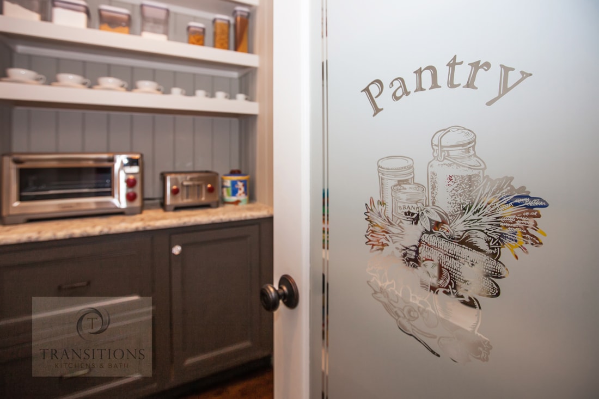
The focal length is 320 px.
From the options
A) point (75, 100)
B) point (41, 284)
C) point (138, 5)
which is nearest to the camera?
point (41, 284)

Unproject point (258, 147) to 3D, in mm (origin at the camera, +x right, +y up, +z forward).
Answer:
(-263, 336, 2107)

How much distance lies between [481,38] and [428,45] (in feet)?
0.22

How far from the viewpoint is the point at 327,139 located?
0.59 m

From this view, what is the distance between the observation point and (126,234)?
1458 millimetres

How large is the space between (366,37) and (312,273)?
1.42 ft

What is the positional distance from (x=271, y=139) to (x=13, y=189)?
1.25 m

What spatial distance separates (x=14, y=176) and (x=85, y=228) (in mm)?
385

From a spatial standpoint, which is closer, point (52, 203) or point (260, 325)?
point (52, 203)

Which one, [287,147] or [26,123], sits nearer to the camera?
[287,147]

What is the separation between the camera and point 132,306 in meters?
1.49

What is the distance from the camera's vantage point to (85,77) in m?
1.86

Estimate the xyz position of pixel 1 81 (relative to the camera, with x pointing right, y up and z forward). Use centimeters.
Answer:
(-132, 52, 144)

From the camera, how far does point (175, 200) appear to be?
1775 millimetres

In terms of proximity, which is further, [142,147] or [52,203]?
[142,147]

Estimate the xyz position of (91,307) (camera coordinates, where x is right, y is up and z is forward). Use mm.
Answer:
(-898, -468, 1403)

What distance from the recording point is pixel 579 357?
0.30 meters

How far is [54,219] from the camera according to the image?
5.02 ft

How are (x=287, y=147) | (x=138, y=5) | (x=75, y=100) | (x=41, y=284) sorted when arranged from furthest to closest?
(x=138, y=5) → (x=75, y=100) → (x=41, y=284) → (x=287, y=147)

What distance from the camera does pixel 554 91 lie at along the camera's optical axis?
0.31 m

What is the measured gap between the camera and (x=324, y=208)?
2.01ft

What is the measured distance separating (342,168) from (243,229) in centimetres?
128

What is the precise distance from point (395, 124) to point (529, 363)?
12.7 inches
